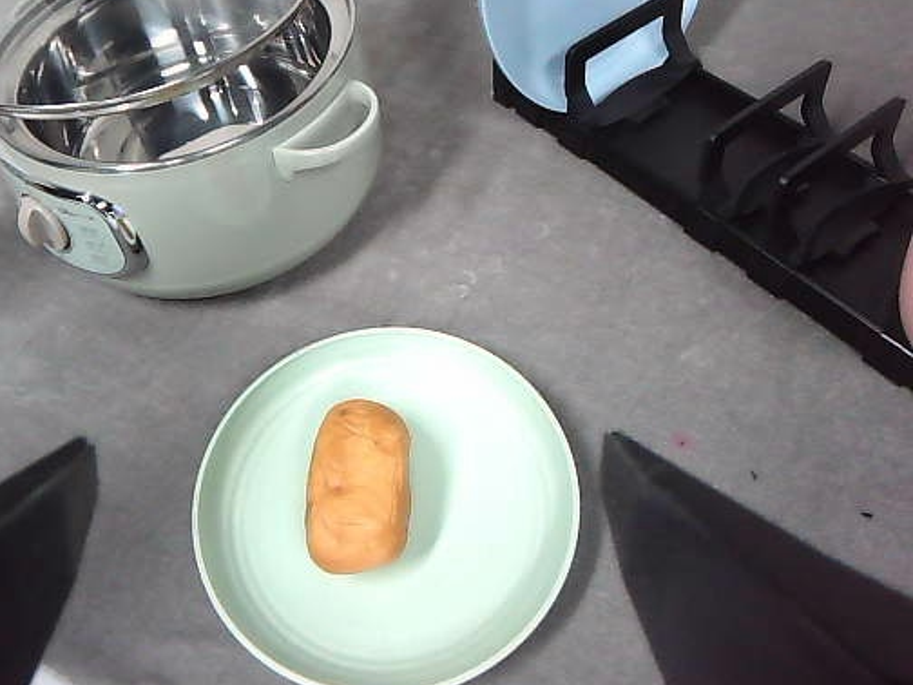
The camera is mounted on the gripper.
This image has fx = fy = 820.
To push the black dish rack at (645, 136) off the farther of the photo's left and right edges, which side of it do I poke, right or left? Right.
What sign is the black dish rack at (645, 136)'s horizontal offset from centre if rightward counts as positive, negative or positive? Positive.
